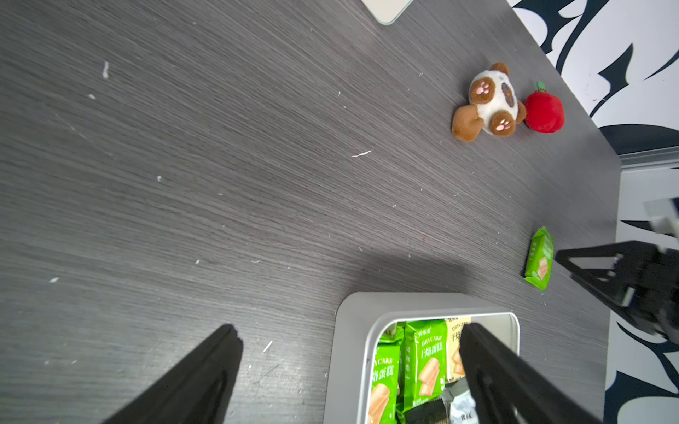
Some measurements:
To come in line with the stationary gripper, must the plush toy located at x=493, y=113 move to the left? (Y/N)
=> Y
Is the robot hand farther left than the red plush apple located at x=545, y=118? (Y/N)
=> Y
